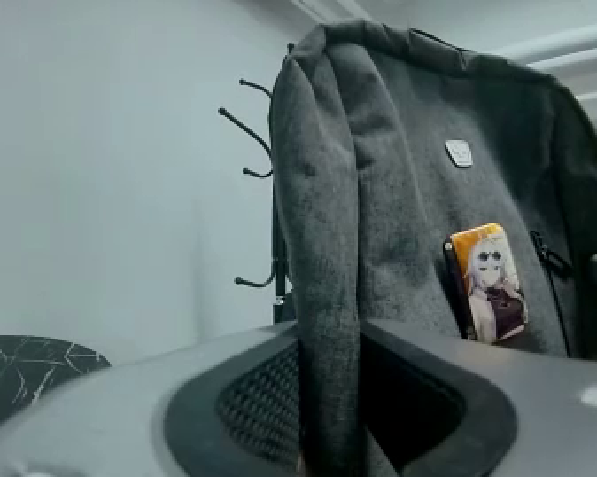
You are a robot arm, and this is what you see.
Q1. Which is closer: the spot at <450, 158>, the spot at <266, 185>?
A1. The spot at <450, 158>

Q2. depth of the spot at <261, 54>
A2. 4.9ft

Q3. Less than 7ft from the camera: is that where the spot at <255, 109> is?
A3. Yes

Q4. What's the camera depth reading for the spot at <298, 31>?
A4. 5.5ft

